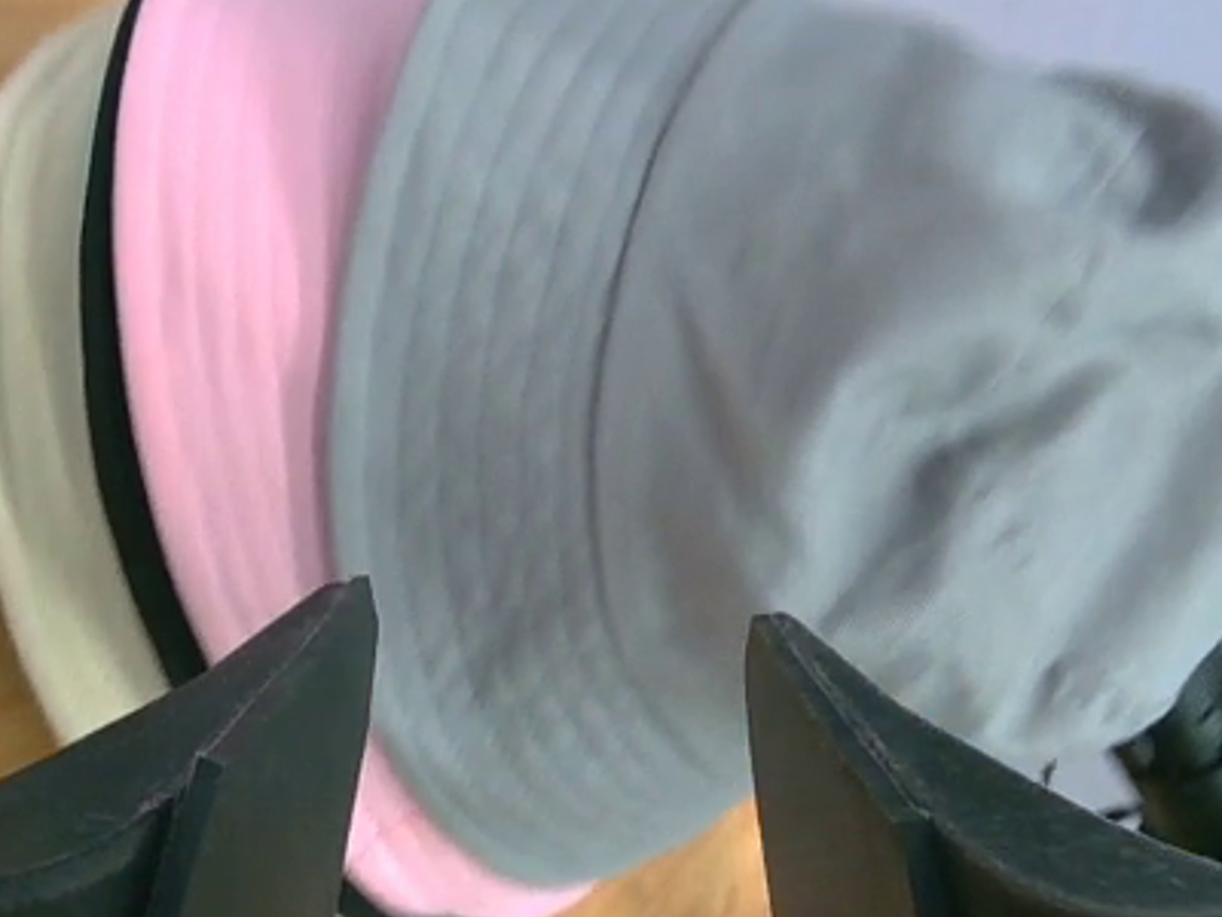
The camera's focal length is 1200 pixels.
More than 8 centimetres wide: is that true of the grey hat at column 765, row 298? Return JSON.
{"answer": true}

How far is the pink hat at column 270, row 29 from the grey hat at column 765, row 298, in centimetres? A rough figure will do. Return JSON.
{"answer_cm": 11}

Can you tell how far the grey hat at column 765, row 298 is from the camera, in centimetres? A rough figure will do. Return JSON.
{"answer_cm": 19}

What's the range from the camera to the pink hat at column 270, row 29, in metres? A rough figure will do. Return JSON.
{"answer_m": 0.22}

